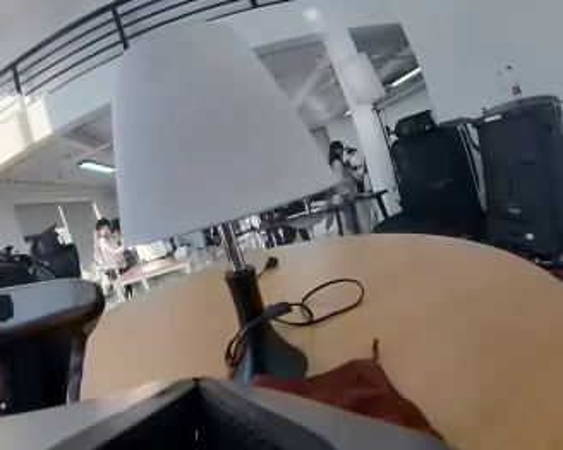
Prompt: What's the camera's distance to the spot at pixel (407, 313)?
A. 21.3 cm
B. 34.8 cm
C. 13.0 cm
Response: B

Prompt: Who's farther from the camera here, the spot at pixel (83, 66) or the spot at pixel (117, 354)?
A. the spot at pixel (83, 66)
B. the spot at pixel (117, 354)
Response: A

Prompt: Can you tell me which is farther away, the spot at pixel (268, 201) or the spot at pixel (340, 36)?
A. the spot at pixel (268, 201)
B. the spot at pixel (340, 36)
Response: B

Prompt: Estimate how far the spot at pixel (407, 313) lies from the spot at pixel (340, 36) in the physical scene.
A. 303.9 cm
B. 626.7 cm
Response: A

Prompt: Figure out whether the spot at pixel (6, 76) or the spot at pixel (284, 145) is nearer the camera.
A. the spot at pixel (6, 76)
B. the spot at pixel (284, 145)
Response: B

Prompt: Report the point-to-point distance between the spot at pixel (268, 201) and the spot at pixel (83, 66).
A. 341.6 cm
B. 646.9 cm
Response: A

